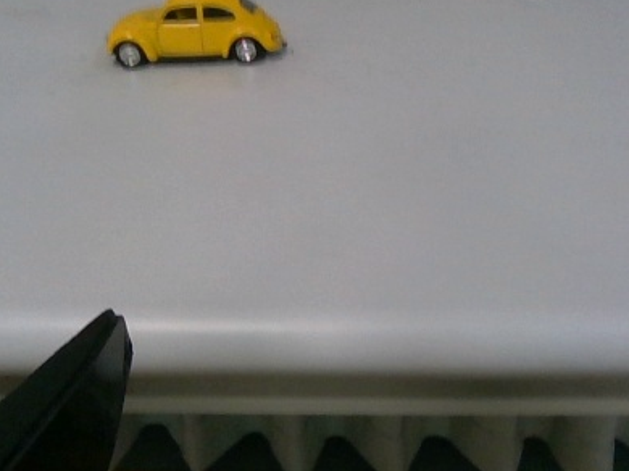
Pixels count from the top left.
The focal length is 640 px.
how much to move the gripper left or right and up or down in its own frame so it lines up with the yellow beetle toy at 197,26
left by 3.4 inches, then down by 2.7 inches

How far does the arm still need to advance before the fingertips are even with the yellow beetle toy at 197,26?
about 14.5 inches

